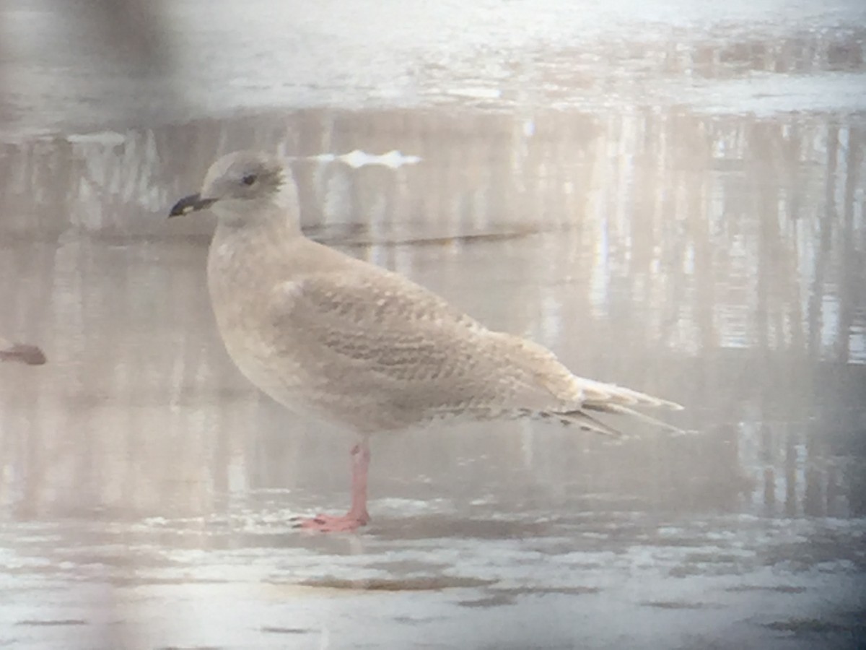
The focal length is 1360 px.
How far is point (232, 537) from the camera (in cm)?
138.1
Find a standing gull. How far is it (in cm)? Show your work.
Pixel: (364, 332)
Edge pixels: (169, 214), (616, 432)
Size in pixels = √((616 − 169)² + (432 − 214)²) = 497 px
True size ≈ 50.0 cm
Depth = focal length × true size / size in pixels = 1360 × 50.0 / 497 = 136.8 cm
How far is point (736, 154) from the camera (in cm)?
139.9
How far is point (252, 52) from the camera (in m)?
1.376
